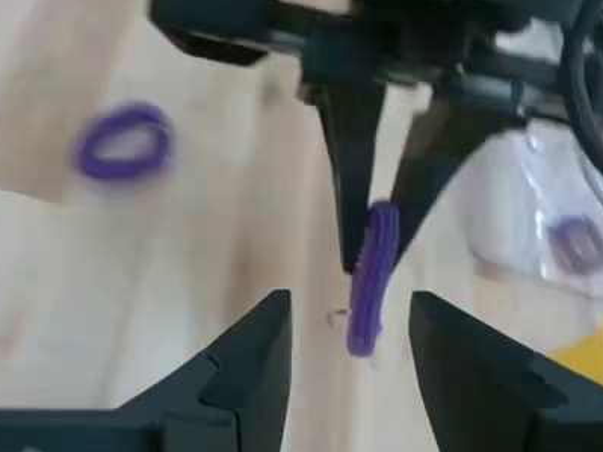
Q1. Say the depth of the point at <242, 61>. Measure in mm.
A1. roughly 211 mm

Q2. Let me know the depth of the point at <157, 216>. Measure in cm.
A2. roughly 25.7 cm

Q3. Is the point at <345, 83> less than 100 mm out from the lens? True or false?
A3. false

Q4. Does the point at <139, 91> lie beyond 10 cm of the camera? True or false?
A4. true

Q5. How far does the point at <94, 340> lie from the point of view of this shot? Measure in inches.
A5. roughly 8.7 in

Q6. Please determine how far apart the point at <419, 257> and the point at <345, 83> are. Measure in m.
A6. roughly 0.189 m

